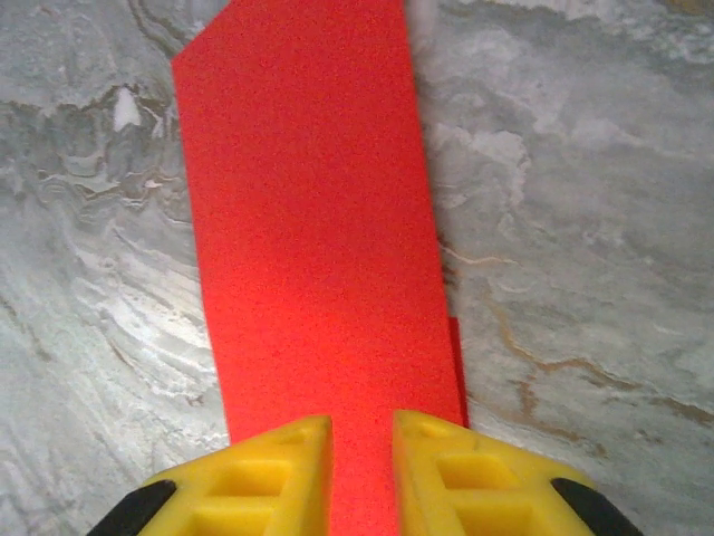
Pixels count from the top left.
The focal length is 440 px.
<question>Which lies at the greater depth: the spot at column 287, row 365 or the spot at column 412, row 365?
Options: the spot at column 412, row 365 | the spot at column 287, row 365</question>
<answer>the spot at column 287, row 365</answer>
<question>Which one is less deep in the scene, the spot at column 250, row 461 or the spot at column 404, row 337?
Options: the spot at column 250, row 461 | the spot at column 404, row 337</question>
<answer>the spot at column 250, row 461</answer>
<question>Range to the spot at column 638, row 178?
Options: 8.5 cm | 14.8 cm</question>
<answer>8.5 cm</answer>
<question>What is the distance between the camera and the spot at column 501, row 455?
Options: 10.3 cm | 7.0 cm</question>
<answer>7.0 cm</answer>
<question>Camera distance of the spot at column 630, row 274?
Options: 6.2 cm | 8.7 cm | 3.1 cm | 4.3 cm</question>
<answer>8.7 cm</answer>
